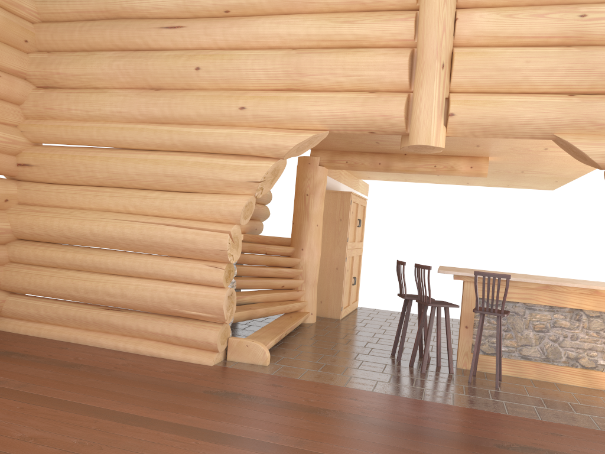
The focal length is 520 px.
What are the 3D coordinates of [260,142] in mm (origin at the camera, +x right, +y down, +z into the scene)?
(-470, -957, 5913)

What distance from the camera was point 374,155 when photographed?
8.90 meters

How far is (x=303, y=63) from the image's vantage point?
19.0 feet

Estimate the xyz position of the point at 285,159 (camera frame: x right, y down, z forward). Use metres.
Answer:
(-0.20, -0.78, 6.01)

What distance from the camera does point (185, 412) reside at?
4.47m

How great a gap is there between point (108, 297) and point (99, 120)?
7.27ft

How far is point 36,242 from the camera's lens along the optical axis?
684 centimetres

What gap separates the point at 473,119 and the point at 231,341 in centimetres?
367

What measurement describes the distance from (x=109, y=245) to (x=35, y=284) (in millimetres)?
1172

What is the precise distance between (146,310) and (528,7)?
537 cm

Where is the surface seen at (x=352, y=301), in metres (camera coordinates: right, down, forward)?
(1.05, 1.58, 11.05)

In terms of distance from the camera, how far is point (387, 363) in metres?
6.75

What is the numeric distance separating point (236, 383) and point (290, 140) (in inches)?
105

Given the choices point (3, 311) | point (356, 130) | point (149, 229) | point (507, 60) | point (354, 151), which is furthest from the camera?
point (354, 151)

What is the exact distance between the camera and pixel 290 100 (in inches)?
229

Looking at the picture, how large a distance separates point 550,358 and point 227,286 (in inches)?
163

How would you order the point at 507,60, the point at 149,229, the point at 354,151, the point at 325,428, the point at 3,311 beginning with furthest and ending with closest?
the point at 354,151, the point at 3,311, the point at 149,229, the point at 507,60, the point at 325,428

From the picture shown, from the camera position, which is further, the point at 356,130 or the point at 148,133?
the point at 148,133

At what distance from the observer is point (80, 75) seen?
6.60 metres

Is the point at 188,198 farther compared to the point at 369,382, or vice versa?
the point at 188,198

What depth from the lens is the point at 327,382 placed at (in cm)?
569

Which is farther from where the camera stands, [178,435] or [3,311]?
[3,311]

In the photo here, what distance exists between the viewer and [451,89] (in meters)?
5.46
